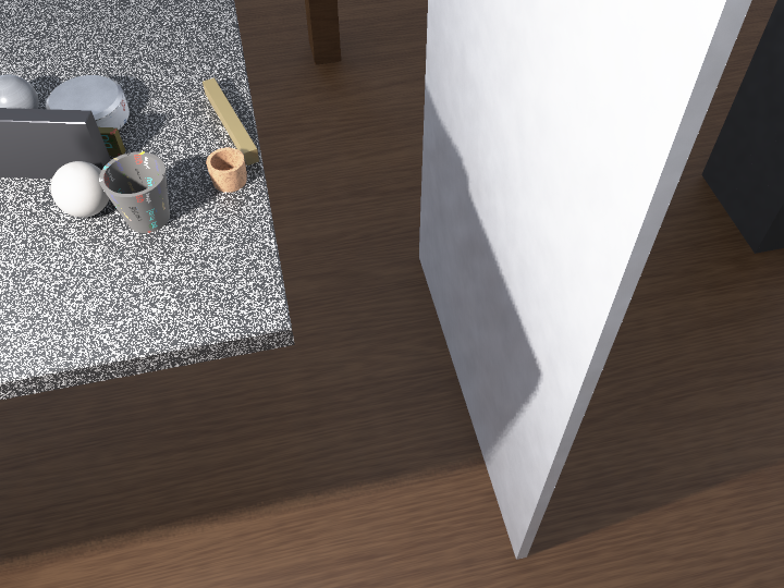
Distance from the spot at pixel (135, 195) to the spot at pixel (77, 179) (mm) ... 73
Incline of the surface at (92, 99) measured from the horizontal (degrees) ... 0
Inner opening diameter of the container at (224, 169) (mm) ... 31
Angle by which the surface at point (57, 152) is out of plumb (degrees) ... 0
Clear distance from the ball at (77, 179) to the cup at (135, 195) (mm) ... 11
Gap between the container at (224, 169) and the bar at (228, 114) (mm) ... 8
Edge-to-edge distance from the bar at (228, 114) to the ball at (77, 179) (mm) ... 142
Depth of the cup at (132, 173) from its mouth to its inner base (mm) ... 59
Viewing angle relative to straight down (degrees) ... 37
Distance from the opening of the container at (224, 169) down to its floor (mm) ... 24
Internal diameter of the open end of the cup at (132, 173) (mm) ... 55
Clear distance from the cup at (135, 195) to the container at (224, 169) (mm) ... 48
